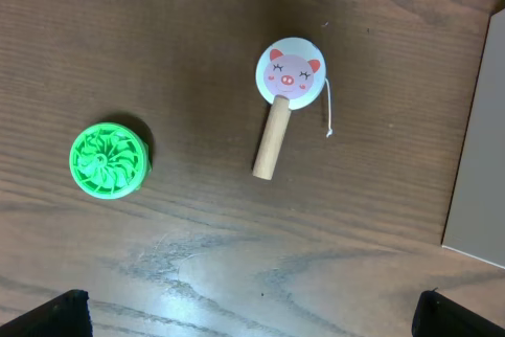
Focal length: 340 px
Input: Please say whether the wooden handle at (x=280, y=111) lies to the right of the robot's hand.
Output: yep
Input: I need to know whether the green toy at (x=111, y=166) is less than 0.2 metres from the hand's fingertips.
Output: yep
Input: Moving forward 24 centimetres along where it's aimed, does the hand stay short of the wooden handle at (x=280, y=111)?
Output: nope
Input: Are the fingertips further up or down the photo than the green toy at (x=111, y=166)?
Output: down
